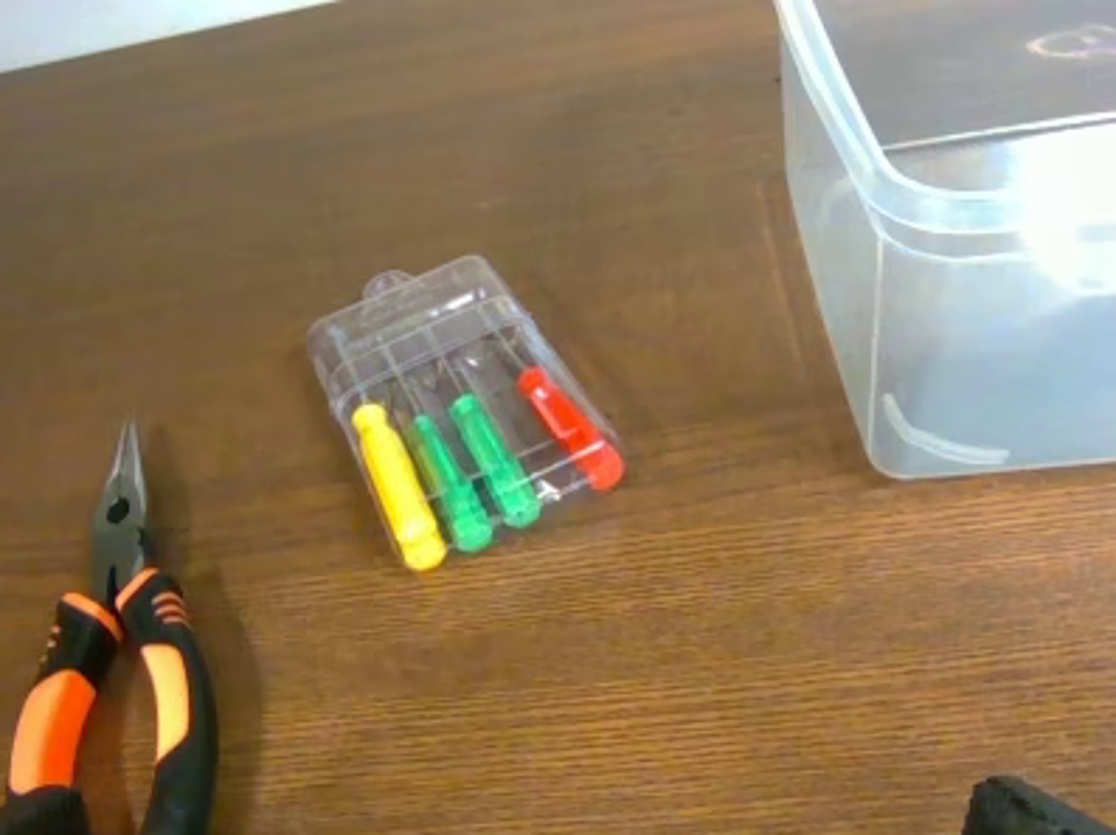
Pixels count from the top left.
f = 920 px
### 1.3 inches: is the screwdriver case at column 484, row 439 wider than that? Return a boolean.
True

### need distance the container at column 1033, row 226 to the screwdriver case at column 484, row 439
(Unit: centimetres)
~15.7 centimetres.

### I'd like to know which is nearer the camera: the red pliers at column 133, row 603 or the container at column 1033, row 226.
The container.

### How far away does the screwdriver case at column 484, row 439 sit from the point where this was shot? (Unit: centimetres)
~28.2 centimetres.

